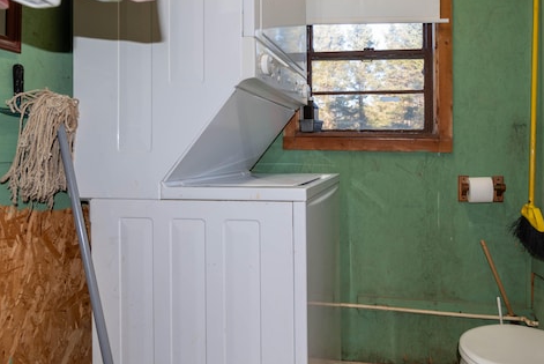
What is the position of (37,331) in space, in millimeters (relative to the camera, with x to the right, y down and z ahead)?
(-748, 476, 1413)

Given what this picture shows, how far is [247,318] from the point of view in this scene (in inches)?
53.2

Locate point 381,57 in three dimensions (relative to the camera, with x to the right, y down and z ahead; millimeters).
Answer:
(579, -655, 2399)

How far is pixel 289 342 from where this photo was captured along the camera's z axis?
1.32 meters

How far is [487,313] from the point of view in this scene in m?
2.20

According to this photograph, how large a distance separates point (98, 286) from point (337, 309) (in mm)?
1095

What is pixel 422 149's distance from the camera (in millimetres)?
2251

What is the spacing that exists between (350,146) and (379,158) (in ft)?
0.53

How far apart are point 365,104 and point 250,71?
1218mm

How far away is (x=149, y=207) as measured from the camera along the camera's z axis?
4.72ft

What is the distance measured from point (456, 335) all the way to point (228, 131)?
1.62m

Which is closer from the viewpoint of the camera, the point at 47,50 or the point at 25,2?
the point at 25,2

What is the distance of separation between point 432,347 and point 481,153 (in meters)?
1.03

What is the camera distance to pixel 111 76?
1452 millimetres

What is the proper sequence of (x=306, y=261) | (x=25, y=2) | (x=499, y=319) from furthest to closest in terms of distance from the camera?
(x=499, y=319) > (x=306, y=261) > (x=25, y=2)

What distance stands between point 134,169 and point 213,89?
362mm

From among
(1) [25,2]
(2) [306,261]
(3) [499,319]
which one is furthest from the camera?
(3) [499,319]

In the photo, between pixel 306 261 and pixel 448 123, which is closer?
pixel 306 261

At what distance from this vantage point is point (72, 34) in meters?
1.59

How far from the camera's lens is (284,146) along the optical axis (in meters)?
2.38

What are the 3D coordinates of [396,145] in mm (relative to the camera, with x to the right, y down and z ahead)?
(628, -184, 2266)

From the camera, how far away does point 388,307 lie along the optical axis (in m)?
2.27

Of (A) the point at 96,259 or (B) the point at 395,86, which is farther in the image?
(B) the point at 395,86
